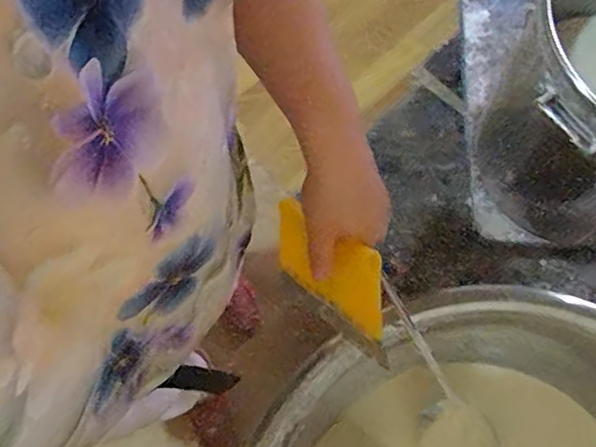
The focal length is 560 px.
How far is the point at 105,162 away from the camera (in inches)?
9.26

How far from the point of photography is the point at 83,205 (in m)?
0.236

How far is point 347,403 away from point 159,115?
1.765 ft

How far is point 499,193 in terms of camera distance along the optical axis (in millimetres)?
1167

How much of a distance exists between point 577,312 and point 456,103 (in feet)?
2.936

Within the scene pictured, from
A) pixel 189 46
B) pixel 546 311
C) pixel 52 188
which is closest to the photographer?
pixel 52 188

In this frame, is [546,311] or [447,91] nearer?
[546,311]

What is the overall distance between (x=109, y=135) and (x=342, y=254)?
245mm

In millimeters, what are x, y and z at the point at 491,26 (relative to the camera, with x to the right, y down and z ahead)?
(456, -460, 1325)

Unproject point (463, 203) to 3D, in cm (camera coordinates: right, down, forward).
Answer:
(37.1, -4.3, 123.0)

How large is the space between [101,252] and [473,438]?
0.534 m

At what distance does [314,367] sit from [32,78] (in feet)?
1.457

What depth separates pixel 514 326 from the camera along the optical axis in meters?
0.626

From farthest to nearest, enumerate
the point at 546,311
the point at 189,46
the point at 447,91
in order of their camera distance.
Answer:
the point at 447,91 > the point at 546,311 > the point at 189,46

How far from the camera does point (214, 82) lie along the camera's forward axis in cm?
32.0

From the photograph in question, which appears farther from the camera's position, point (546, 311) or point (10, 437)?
point (546, 311)

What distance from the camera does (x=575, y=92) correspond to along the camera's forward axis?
786 millimetres

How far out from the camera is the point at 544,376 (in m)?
0.672

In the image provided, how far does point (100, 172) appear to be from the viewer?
235 mm

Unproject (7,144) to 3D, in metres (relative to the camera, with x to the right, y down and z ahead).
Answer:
(-0.101, -0.027, 0.203)

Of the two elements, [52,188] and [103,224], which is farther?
[103,224]

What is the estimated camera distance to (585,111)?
0.787 metres

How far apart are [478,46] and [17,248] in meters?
1.296
